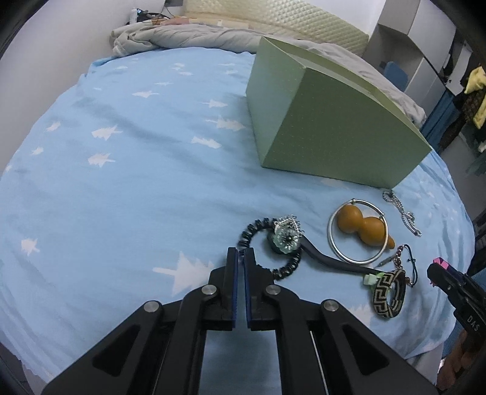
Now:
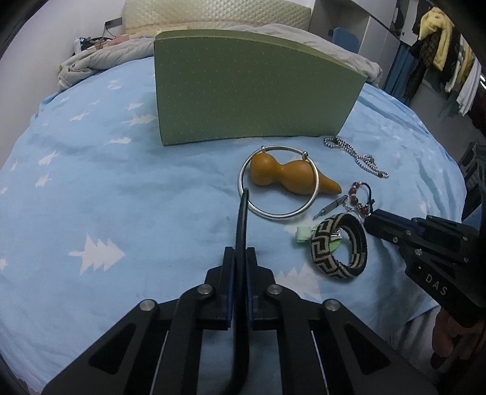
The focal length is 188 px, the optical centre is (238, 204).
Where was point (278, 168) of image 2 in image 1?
[362, 221]
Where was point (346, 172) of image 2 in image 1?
[395, 228]
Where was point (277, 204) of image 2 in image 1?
[353, 252]
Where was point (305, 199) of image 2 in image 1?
[371, 250]
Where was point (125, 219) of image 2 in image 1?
[230, 243]
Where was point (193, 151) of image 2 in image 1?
[291, 182]
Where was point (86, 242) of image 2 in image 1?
[179, 260]
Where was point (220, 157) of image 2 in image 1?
[314, 196]
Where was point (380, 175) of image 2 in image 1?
[416, 233]
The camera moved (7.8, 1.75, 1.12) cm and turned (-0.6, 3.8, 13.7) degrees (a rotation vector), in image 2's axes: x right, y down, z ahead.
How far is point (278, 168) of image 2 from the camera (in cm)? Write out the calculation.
In image 1: (362, 221)
Lens distortion: too large to triangulate
Estimated depth ≈ 14.8 cm
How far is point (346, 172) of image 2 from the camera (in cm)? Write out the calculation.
In image 1: (395, 228)
Lens distortion: too large to triangulate
Estimated depth ≈ 19.0 cm
